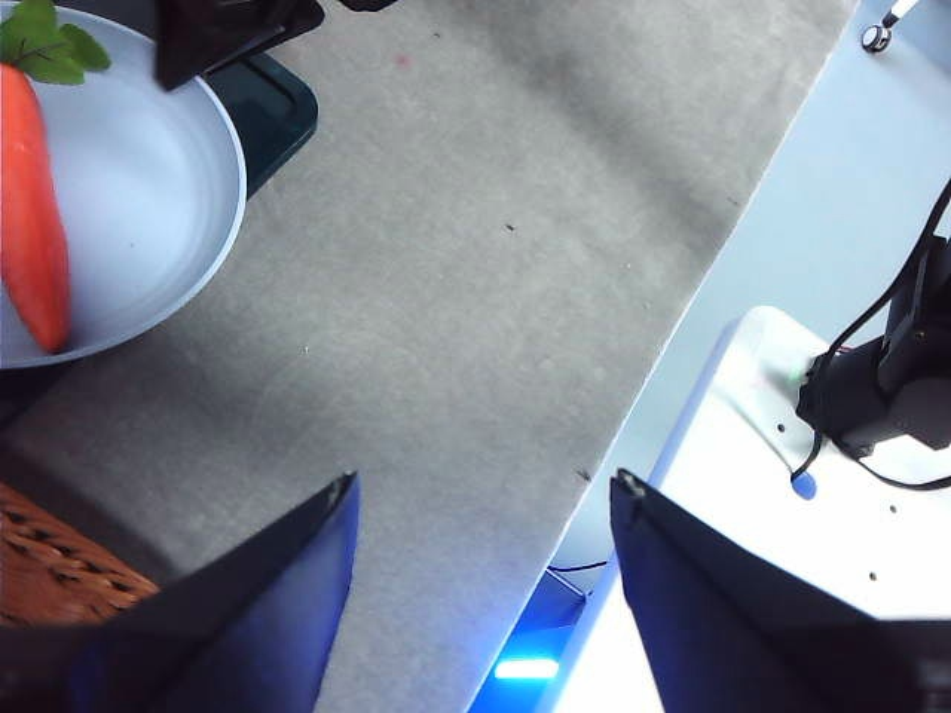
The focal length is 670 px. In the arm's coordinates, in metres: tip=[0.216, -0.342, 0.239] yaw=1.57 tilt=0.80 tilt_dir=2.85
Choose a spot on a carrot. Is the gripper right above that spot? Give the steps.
Carrot: pixel (34, 256)
Going straight down, the gripper lands at: (361, 585)
Gap right in the picture ~ -0.160 m
Gap up in the picture ~ 0.138 m
Picture right, in the arm's axes = (cos(yaw), sin(yaw)) = (cos(1.57), sin(1.57)) = (0.001, 1.000)
Picture up, in the arm's axes = (-sin(yaw), cos(yaw)) = (-1.000, 0.001)
Move = gap right * picture right + gap up * picture up = -0.160 * (0.001, 1.000) + 0.138 * (-1.000, 0.001) = (-0.138, -0.160) m
New position = tip + move = (0.216, -0.342) + (-0.138, -0.160) = (0.078, -0.502) m
Length of the move = sqrt((-0.138)**2 + (-0.160)**2) = 0.211 m
Lined up (within 0.02 m)? 0.211 >= 0.02, so no
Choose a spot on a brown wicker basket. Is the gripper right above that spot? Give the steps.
Brown wicker basket: pixel (61, 578)
Going straight down, the gripper lands at: (361, 585)
Gap right in the picture ~ -0.119 m
Gap up in the picture ~ -0.002 m
Picture right, in the arm's axes = (cos(yaw), sin(yaw)) = (cos(1.57), sin(1.57)) = (0.001, 1.000)
Picture up, in the arm's axes = (-sin(yaw), cos(yaw)) = (-1.000, 0.001)
Move = gap right * picture right + gap up * picture up = -0.119 * (0.001, 1.000) + (-0.002) * (-1.000, 0.001) = (0.002, -0.119) m
New position = tip + move = (0.216, -0.342) + (0.002, -0.119) = (0.218, -0.461) m
Length of the move = sqrt(0.002**2 + (-0.119)**2) = 0.119 m
Lined up (within 0.02 m)? 0.119 >= 0.02, so no
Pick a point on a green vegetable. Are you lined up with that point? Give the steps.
Green vegetable: pixel (51, 52)
Going straight down, the gripper lands at: (361, 585)
Gap right in the picture ~ -0.175 m
Gap up in the picture ~ 0.249 m
Picture right, in the arm's axes = (cos(yaw), sin(yaw)) = (cos(1.57), sin(1.57)) = (0.001, 1.000)
Picture up, in the arm's axes = (-sin(yaw), cos(yaw)) = (-1.000, 0.001)
Move = gap right * picture right + gap up * picture up = -0.175 * (0.001, 1.000) + 0.249 * (-1.000, 0.001) = (-0.249, -0.175) m
New position = tip + move = (0.216, -0.342) + (-0.249, -0.175) = (-0.033, -0.517) m
Length of the move = sqrt((-0.249)**2 + (-0.175)**2) = 0.304 m
Lined up (within 0.02 m)? 0.304 >= 0.02, so no
